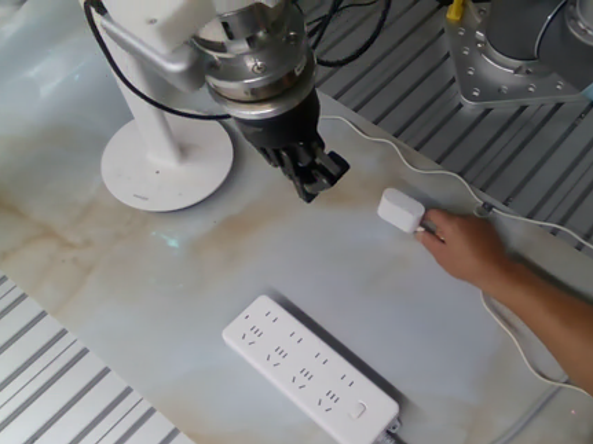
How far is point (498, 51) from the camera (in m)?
1.000
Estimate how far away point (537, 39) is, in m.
0.918
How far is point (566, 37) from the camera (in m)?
0.871
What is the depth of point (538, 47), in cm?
92.5
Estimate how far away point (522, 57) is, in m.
0.987
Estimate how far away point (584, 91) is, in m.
0.909
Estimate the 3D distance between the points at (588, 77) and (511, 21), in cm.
14.9
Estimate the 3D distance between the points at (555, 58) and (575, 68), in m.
0.039
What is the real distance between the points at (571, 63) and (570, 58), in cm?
0.9
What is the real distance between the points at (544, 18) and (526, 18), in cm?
2.8
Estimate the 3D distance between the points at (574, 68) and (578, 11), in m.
0.085
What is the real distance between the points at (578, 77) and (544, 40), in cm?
7.4
